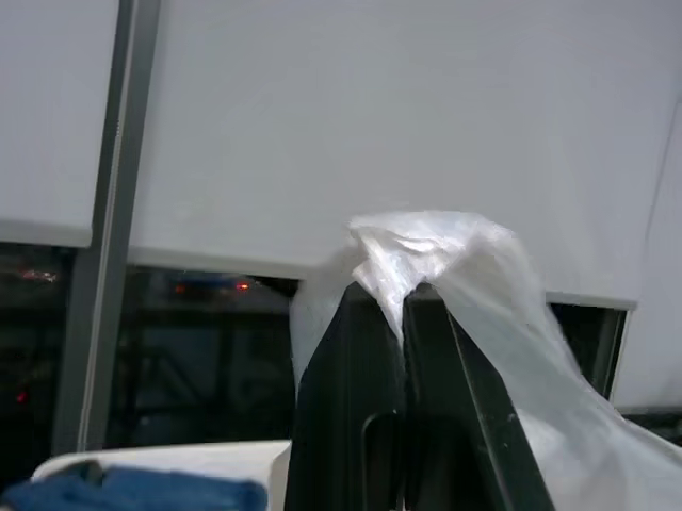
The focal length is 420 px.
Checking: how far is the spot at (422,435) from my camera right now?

approximately 6 cm

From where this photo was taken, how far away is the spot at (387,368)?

approximately 6 cm

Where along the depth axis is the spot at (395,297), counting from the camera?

approximately 8 cm

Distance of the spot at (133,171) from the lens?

approximately 66 cm

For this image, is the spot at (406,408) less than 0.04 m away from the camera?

no

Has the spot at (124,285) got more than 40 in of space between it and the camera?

no

